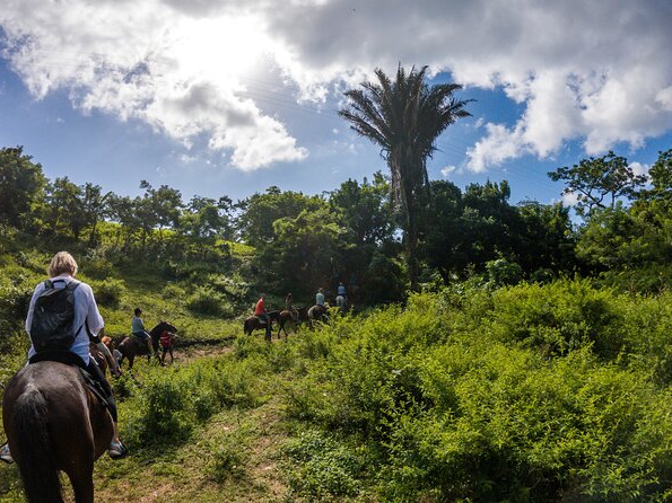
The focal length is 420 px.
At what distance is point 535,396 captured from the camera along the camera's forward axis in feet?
15.0

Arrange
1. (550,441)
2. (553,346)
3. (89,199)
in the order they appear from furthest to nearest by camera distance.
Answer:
(89,199), (553,346), (550,441)

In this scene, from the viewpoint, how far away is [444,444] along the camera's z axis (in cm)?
407

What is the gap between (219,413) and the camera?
7628 mm

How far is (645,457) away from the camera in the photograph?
3.75 m

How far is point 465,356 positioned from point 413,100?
18.2 m

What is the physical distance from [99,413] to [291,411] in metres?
3.21

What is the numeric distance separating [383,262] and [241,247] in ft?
52.2

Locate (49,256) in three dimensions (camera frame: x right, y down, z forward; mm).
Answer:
(-15216, 267, 21924)

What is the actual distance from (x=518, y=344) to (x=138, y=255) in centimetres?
2617

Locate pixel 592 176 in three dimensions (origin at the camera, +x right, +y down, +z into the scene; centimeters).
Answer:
(2248, -659, 3731)

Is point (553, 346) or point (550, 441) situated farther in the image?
point (553, 346)

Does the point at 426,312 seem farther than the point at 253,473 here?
Yes

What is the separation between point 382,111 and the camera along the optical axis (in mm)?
22042

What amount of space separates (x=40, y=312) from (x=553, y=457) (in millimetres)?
4954

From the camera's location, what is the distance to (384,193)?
1140 inches

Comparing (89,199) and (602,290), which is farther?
(89,199)

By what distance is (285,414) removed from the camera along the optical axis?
696 cm

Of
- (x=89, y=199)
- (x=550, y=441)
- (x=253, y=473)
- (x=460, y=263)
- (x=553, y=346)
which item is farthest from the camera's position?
(x=89, y=199)

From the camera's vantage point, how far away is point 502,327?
8236 millimetres

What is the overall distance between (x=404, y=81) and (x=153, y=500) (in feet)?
69.4

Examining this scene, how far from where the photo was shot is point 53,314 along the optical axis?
4004mm

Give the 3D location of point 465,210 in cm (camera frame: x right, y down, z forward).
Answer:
(689, -219, 2242)
